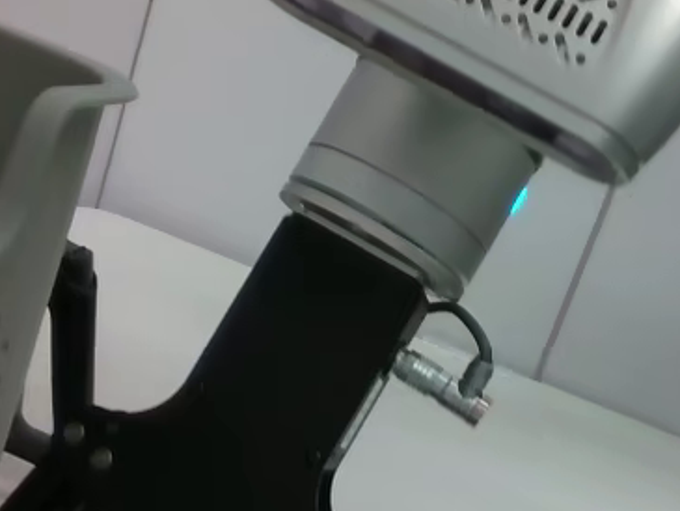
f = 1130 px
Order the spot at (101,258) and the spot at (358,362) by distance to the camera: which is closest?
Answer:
The spot at (358,362)
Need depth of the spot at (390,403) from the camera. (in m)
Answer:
0.707 meters
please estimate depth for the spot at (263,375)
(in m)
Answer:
0.274 meters
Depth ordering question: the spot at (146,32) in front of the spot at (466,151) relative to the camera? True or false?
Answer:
False
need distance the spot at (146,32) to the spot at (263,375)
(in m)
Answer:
0.681 meters
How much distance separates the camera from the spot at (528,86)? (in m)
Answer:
0.232 meters
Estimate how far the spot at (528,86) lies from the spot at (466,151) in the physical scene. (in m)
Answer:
0.036 meters
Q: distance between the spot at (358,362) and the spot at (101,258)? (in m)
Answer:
0.551 meters
